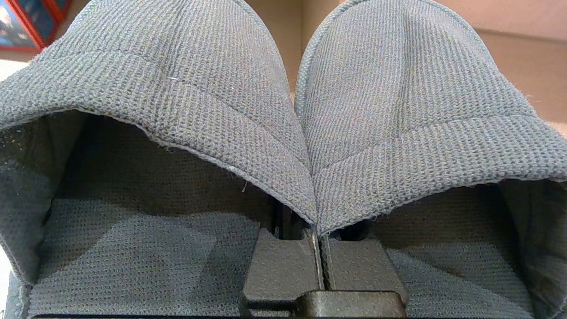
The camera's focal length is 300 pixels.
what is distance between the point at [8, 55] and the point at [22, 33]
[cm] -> 6.5 centimeters
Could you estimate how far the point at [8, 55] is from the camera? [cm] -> 69.9 centimeters
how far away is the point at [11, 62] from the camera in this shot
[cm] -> 69.1 centimeters
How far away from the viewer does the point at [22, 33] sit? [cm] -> 68.5 centimeters
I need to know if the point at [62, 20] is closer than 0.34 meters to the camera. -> no
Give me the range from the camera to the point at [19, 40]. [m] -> 0.702 meters
